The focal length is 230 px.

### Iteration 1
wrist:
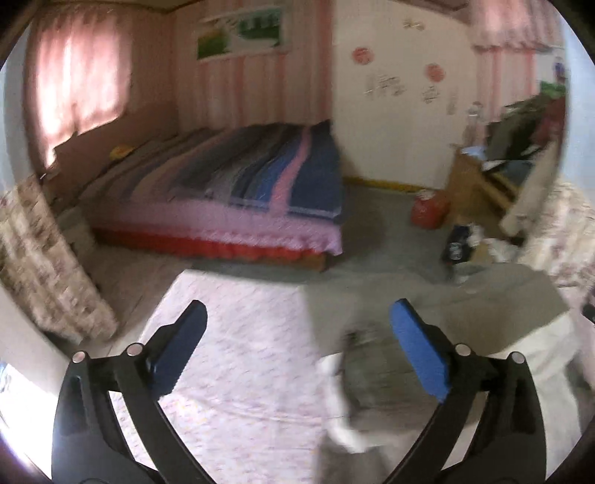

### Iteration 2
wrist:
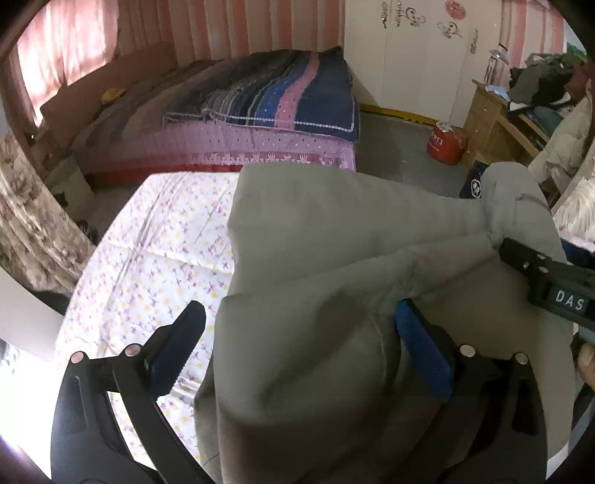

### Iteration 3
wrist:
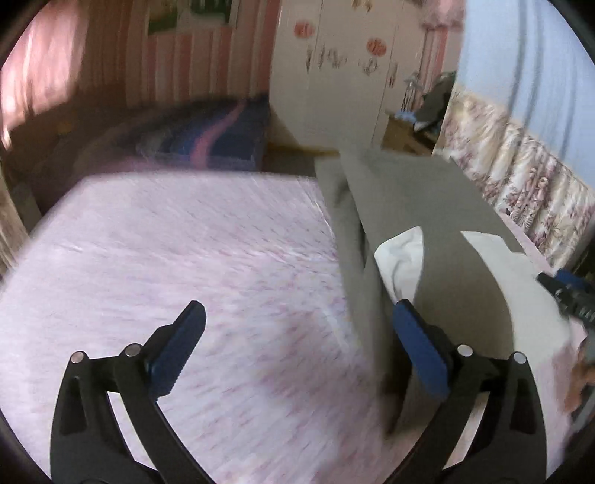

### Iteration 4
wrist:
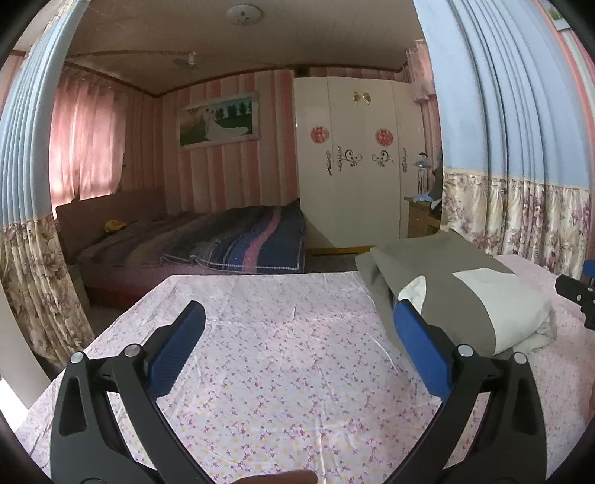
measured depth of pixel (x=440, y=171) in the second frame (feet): 5
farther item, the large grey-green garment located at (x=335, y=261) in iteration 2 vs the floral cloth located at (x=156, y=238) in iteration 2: floral cloth
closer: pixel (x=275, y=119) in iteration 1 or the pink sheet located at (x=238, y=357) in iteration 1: pink sheet located at (x=238, y=357) in iteration 1
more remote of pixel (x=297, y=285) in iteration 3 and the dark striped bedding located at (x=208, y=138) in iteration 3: dark striped bedding located at (x=208, y=138) in iteration 3
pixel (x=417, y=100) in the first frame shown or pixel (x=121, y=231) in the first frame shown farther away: pixel (x=417, y=100) in the first frame shown
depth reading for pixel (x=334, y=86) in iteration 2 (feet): 3
